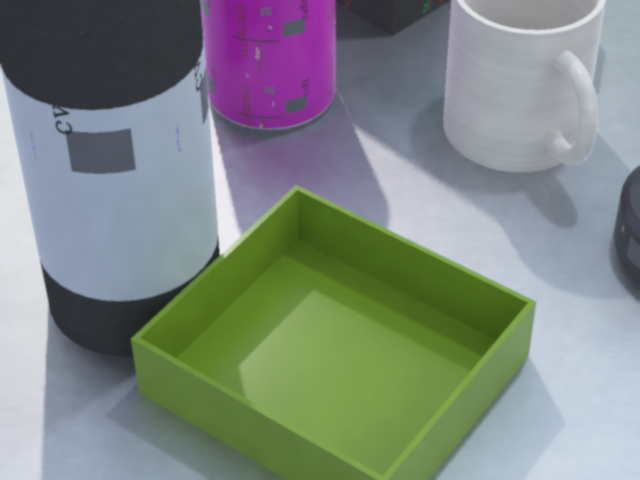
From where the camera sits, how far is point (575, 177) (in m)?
0.809

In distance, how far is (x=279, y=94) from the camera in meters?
0.816

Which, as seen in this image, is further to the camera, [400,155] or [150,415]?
[400,155]

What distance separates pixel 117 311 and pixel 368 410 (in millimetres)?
126

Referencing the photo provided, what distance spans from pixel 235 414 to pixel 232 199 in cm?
17.0

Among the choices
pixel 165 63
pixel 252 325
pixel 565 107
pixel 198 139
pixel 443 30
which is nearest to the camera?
pixel 165 63

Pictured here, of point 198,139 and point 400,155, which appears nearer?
point 198,139

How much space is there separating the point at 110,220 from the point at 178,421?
10.3cm

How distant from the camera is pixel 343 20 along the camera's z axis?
0.912 meters

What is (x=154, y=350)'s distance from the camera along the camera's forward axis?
2.205 ft

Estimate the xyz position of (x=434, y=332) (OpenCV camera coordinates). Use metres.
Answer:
(0.056, 0.045, 0.726)

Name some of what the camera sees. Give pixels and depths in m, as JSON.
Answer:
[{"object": "mug", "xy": [522, 81], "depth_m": 0.768}]

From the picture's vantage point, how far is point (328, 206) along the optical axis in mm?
740

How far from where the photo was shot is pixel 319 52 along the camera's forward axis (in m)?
0.811

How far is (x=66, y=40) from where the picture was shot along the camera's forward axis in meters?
0.586

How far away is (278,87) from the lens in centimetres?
81.2

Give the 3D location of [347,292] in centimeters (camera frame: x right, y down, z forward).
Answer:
(1.4, 2.6, 74.5)

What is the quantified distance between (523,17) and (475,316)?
20.1cm
